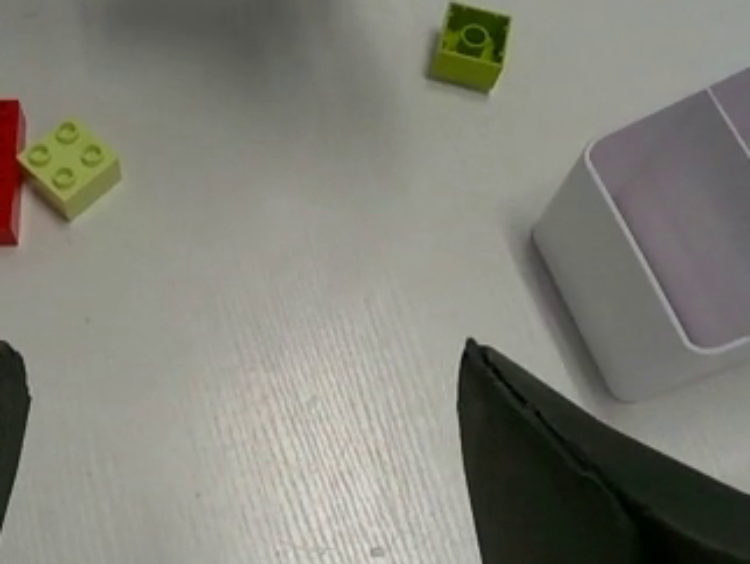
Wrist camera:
Looking at the image, the small lime brick located at (x=71, y=164) is positioned relative to the white bin located at (x=706, y=250) in this vertical direction: up.
Horizontal centring requires the white bin located at (x=706, y=250) to move toward the left.
If the robot picked up the small lime brick located at (x=71, y=164), it would carry it to the white bin located at (x=706, y=250) by moving it to the right in the frame.
